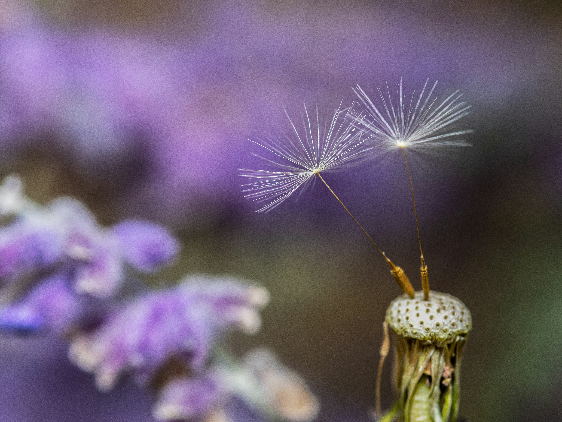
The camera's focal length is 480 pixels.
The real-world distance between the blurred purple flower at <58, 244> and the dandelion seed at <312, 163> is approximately 2.6 centimeters.
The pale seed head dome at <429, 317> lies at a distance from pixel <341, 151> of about 1.4 centimeters.
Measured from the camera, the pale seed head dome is 3.1 centimeters away.
